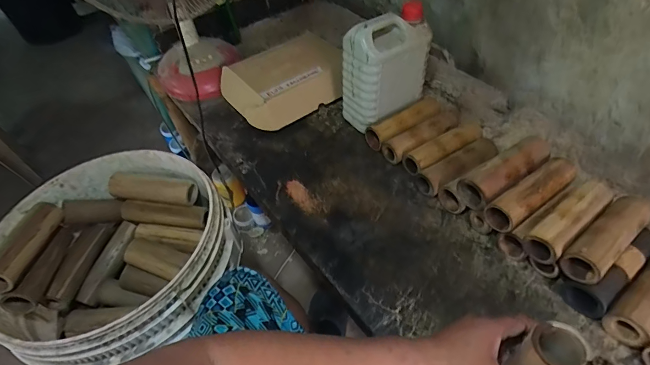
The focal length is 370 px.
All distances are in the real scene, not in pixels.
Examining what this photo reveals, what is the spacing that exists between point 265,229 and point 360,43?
0.813m

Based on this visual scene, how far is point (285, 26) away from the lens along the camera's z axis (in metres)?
1.229

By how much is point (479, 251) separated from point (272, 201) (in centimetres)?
38.5

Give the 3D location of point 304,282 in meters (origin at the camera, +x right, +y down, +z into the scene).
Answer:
(-0.063, 0.312, 1.145)

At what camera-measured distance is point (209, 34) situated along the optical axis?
1090 mm

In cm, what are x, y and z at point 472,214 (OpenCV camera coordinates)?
(25.9, 5.6, 64.9)

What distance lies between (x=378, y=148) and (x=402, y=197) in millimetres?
138

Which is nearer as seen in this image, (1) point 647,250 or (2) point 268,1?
(1) point 647,250

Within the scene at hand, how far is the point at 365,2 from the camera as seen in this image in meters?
1.252

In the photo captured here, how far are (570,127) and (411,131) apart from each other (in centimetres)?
39.8

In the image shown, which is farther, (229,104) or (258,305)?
(229,104)

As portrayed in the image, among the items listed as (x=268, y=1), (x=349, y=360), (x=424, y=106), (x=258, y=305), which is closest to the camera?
(x=349, y=360)

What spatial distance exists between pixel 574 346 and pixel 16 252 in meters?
0.804

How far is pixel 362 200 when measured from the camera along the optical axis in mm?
711

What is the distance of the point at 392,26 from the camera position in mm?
732

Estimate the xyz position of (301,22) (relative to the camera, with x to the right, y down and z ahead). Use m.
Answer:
(-0.080, -0.542, 1.248)

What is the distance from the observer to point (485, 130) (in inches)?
33.28

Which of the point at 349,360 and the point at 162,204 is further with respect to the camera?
the point at 162,204

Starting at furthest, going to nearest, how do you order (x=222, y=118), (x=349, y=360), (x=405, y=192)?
(x=222, y=118) > (x=405, y=192) > (x=349, y=360)

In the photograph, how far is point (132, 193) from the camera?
77.6 centimetres

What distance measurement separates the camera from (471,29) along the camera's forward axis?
0.950m

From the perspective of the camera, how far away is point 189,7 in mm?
854

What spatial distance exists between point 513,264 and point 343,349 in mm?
379
